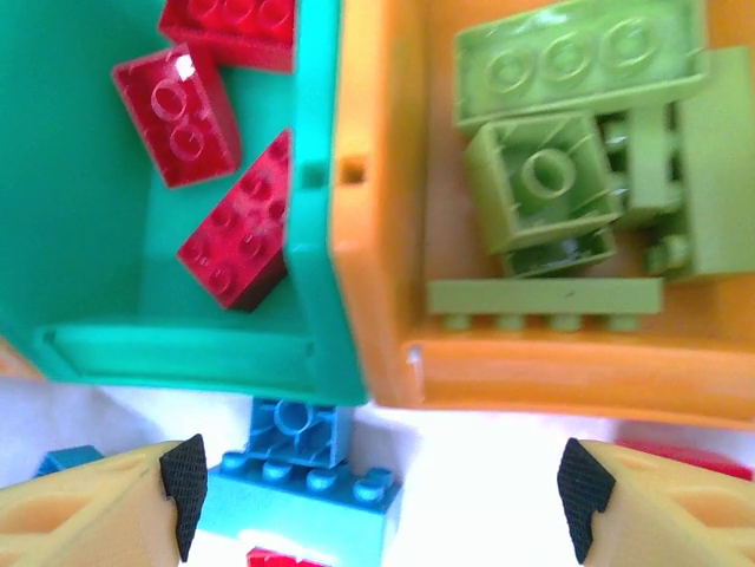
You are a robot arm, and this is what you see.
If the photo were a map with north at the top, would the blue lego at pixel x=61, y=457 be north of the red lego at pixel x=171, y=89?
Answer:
no
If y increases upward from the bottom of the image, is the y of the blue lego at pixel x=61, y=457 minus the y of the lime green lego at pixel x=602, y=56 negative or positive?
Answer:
negative
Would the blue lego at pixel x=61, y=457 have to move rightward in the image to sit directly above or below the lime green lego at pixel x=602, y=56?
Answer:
yes
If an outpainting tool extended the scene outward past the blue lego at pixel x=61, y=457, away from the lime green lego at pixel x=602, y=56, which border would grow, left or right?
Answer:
left
